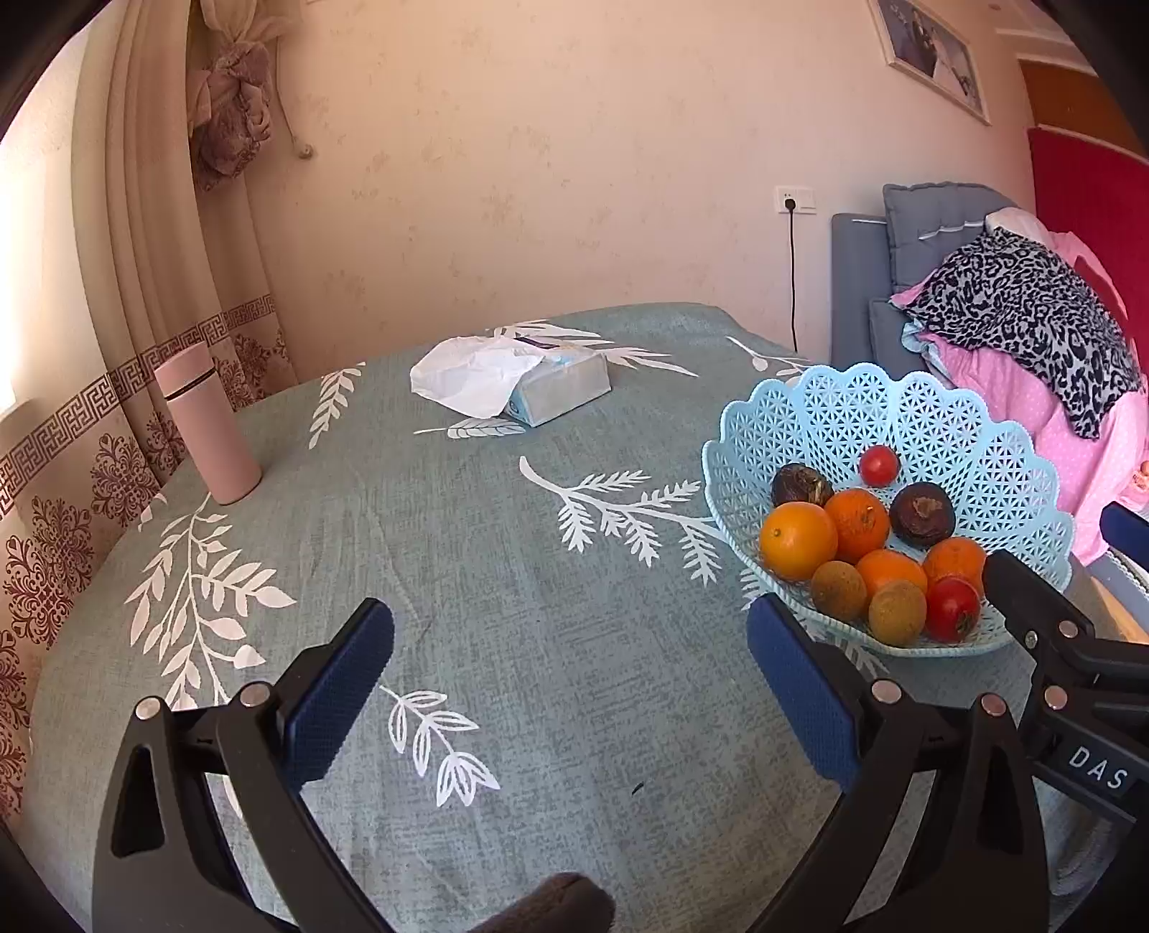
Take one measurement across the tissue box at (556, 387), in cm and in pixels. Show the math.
Actual size ≈ 5.0 cm
Opposite edges: (543, 361), (568, 412)
Size in pixels = √((568 − 543)² + (412 − 361)²) = 57 px
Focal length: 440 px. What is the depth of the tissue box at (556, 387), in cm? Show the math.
Distance from the camera = focal length × actual size ÷ size in pixels = 440 × 5.0 ÷ 57 = 38.6 cm
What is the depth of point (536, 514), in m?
0.280
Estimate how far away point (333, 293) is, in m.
0.936
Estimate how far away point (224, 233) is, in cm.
69.4
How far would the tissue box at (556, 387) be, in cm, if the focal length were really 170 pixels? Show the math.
Distance from the camera = focal length × actual size ÷ size in pixels = 170 × 5.0 ÷ 57 = 14.9 cm
